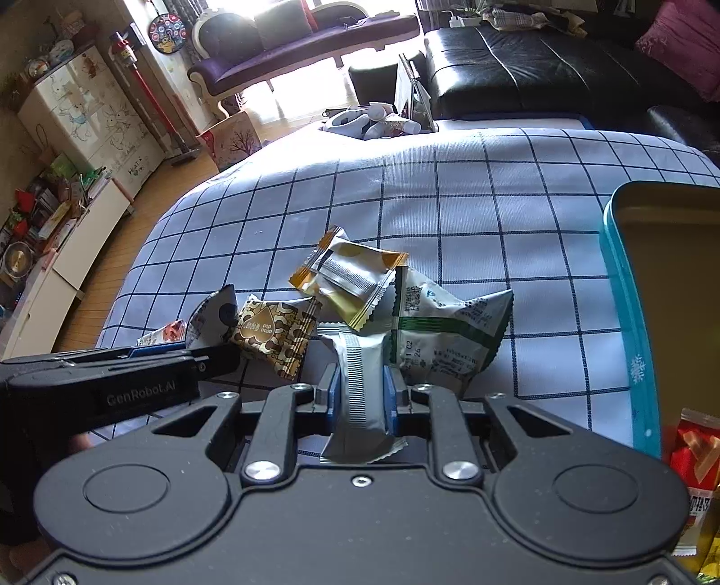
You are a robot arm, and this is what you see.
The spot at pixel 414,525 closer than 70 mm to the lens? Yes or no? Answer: yes
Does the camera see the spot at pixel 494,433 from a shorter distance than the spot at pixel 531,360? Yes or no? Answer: yes
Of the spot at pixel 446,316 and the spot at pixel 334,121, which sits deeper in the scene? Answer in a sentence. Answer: Of the spot at pixel 446,316 and the spot at pixel 334,121, the more distant from the viewpoint is the spot at pixel 334,121.
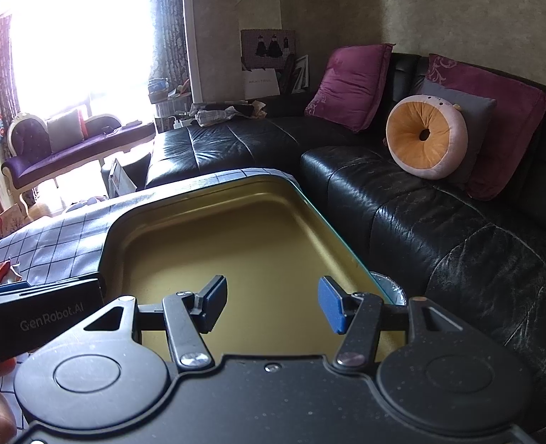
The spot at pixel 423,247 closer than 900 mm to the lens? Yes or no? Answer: yes
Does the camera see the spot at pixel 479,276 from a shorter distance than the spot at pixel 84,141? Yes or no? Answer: yes
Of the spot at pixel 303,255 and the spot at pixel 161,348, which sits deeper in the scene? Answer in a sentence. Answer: Of the spot at pixel 303,255 and the spot at pixel 161,348, the more distant from the viewpoint is the spot at pixel 303,255.
